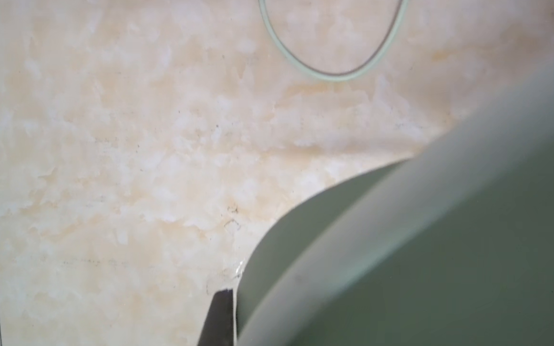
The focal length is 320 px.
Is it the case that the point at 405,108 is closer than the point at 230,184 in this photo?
Yes

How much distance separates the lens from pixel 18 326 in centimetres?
35.9

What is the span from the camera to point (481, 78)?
0.26 m

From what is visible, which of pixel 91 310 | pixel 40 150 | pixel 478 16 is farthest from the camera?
pixel 91 310

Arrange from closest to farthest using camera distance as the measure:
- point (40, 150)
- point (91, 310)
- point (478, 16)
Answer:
point (478, 16), point (40, 150), point (91, 310)

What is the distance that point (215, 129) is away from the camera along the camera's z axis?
11.37 inches

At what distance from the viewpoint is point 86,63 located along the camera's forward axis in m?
0.29

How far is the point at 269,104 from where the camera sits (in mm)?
279

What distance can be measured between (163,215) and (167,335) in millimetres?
118

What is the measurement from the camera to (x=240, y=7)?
0.27 m

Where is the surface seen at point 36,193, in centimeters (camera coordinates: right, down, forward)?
(-26.2, 2.0, 32.3)

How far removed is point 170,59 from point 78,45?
0.329 ft

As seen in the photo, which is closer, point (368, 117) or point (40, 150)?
point (368, 117)

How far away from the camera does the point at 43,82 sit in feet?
0.97

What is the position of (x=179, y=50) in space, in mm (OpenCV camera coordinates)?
(-91, -107, 277)

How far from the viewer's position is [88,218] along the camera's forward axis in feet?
1.05

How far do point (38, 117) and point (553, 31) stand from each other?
45.7 cm

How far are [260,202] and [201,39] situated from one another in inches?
5.88

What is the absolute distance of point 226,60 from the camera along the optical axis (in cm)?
27.5

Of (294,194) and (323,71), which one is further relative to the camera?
(294,194)

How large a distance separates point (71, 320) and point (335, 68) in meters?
0.37

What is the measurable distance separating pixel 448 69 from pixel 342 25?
0.09 meters

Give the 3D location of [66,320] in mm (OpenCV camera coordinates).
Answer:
(-234, 150, 350)
